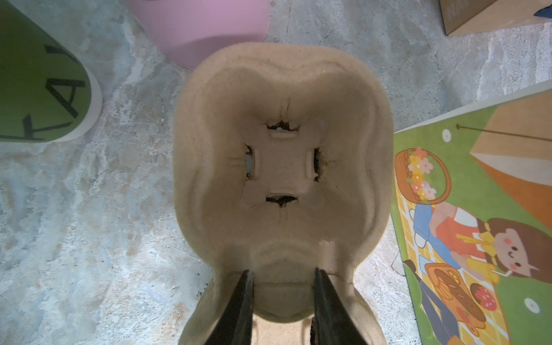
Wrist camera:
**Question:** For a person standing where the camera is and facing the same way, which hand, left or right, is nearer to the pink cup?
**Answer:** Left.

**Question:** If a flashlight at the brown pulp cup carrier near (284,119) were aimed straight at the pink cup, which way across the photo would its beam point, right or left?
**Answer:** Left.

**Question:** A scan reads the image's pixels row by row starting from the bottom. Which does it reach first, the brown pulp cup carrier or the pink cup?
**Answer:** The brown pulp cup carrier.

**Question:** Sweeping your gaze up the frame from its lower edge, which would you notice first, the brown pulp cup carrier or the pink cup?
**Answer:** The brown pulp cup carrier.

